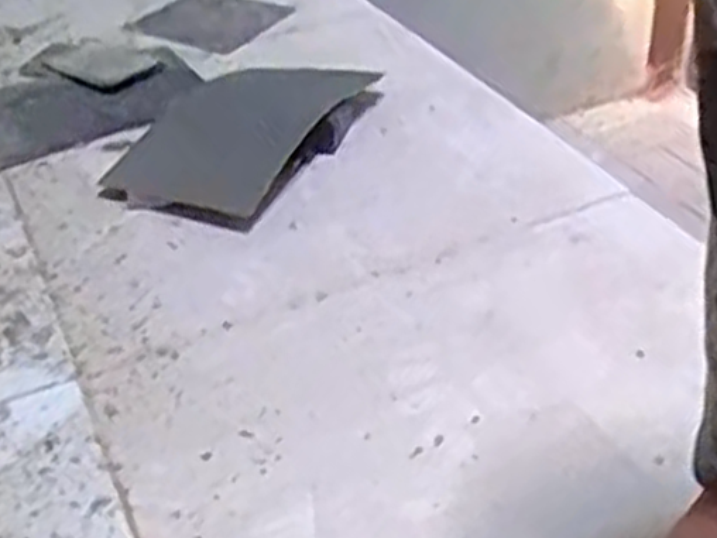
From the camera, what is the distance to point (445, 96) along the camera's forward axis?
34.41 inches

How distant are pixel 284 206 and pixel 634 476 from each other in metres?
0.324

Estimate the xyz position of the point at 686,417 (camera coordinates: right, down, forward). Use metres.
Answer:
(0.176, 0.080, 0.561)

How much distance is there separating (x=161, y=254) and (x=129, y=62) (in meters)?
0.327

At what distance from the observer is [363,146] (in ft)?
2.678

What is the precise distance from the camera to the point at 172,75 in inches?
36.48

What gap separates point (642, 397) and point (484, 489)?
11.2 centimetres

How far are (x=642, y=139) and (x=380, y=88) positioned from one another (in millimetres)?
1604

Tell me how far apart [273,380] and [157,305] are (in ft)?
0.360

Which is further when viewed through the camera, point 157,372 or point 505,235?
point 505,235

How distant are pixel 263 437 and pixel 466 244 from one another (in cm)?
21.2

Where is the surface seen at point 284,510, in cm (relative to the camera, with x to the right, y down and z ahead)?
(-3.8, 12.3, 52.1)

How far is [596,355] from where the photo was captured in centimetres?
60.5

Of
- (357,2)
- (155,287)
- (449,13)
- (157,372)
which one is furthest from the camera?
(449,13)

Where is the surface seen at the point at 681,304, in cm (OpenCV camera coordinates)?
(19.4, 2.1, 62.8)

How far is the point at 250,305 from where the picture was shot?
0.651 metres

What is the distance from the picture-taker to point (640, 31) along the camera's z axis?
231.1cm

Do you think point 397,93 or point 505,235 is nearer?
point 505,235

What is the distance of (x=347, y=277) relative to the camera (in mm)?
674

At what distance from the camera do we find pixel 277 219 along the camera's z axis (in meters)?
0.728

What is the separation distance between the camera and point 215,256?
0.697 m

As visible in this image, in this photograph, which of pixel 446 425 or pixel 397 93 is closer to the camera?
pixel 446 425

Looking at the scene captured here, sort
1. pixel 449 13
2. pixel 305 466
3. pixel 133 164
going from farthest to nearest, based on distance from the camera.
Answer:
pixel 449 13
pixel 133 164
pixel 305 466
